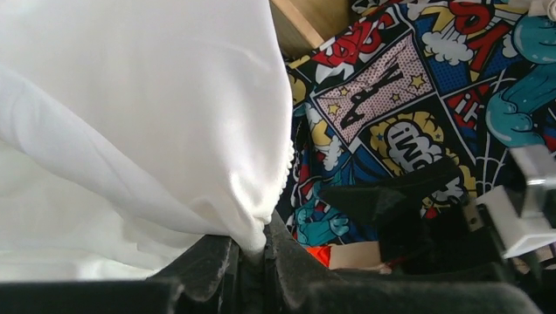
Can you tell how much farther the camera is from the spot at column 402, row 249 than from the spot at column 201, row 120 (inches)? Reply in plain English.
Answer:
Estimated 8.0 inches.
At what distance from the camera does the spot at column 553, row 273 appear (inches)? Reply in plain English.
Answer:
The spot at column 553, row 273 sits about 11.8 inches away.
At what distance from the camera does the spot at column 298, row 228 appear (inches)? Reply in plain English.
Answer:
The spot at column 298, row 228 sits about 21.0 inches away.
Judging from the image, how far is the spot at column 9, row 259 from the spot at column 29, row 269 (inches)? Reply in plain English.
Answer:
Roughly 0.6 inches.
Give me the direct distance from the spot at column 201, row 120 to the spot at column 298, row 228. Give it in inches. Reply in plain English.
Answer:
~16.4 inches
